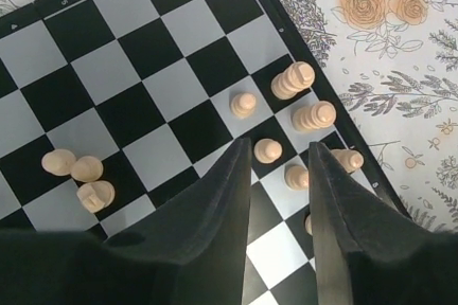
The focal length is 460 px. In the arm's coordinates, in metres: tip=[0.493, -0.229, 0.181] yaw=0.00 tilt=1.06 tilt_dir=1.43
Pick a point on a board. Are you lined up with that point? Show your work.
Board: pixel (103, 73)
Where the gripper would land if it went straight down: (222, 162)
Error right in the picture ≈ -0.079 m
Error up in the picture ≈ 0.055 m
Picture right, in the arm's axes = (cos(yaw), sin(yaw)) = (cos(0.00), sin(0.00)) = (1.000, 0.000)
Picture up, in the arm's axes = (-sin(yaw), cos(yaw)) = (0.000, 1.000)
Move = error right × picture right + error up × picture up = -0.079 × (1.000, 0.000) + 0.055 × (0.000, 1.000) = (-0.079, 0.055) m
New position = tip + move = (0.493, -0.229) + (-0.079, 0.055) = (0.414, -0.174) m
Distance to move = √((-0.079)² + 0.055²) = 0.096 m
Lined up (within 0.02 m)? 0.096 ≥ 0.02, so no
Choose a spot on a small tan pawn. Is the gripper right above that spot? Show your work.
Small tan pawn: pixel (294, 81)
Where the gripper would land if it went straight down: (222, 162)
Error right in the picture ≈ 0.033 m
Error up in the picture ≈ 0.047 m
Picture right, in the arm's axes = (cos(yaw), sin(yaw)) = (cos(0.00), sin(0.00)) = (1.000, 0.000)
Picture up, in the arm's axes = (-sin(yaw), cos(yaw)) = (0.000, 1.000)
Move = error right × picture right + error up × picture up = 0.033 × (1.000, 0.000) + 0.047 × (0.000, 1.000) = (0.033, 0.047) m
New position = tip + move = (0.493, -0.229) + (0.033, 0.047) = (0.526, -0.182) m
Distance to move = √(0.033² + 0.047²) = 0.057 m
Lined up (within 0.02 m)? 0.057 ≥ 0.02, so no
